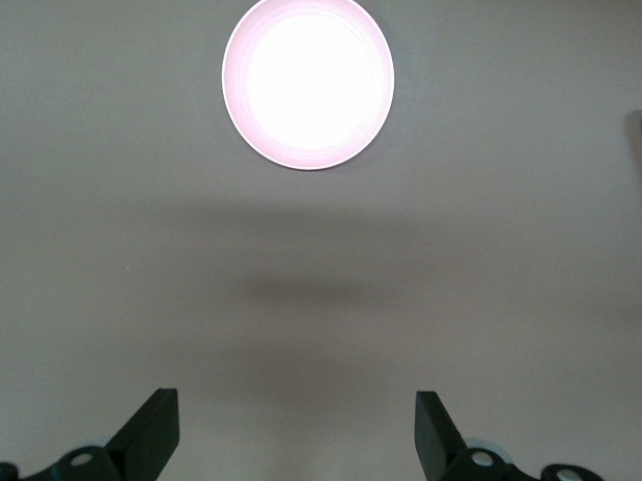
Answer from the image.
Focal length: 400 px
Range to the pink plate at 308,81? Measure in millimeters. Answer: Around 482 millimeters.
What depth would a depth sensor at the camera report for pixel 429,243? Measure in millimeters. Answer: Around 529 millimeters.
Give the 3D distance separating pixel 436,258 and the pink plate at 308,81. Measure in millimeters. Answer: Around 277 millimeters.
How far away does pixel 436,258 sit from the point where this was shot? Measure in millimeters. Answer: Around 533 millimeters.
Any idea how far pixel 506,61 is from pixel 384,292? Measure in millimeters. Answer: Around 323 millimeters.
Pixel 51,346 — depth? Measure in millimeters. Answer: Around 558 millimeters.
